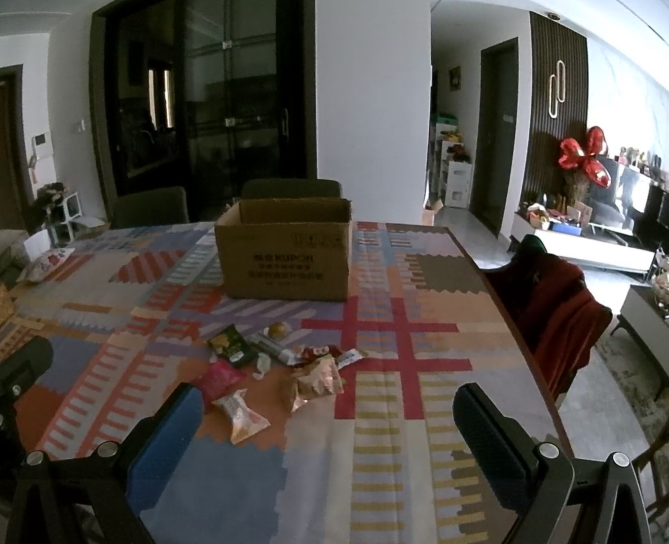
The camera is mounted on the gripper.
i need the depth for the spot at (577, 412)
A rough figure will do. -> Approximately 98 centimeters
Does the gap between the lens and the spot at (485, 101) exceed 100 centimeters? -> Yes
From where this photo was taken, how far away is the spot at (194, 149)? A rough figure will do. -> Approximately 165 centimeters
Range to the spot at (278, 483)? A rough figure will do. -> Approximately 26 centimeters
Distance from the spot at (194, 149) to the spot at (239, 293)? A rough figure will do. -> Approximately 154 centimeters
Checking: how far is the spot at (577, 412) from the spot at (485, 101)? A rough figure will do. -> Approximately 328 centimeters
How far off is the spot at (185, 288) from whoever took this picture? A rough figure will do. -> Approximately 59 centimeters
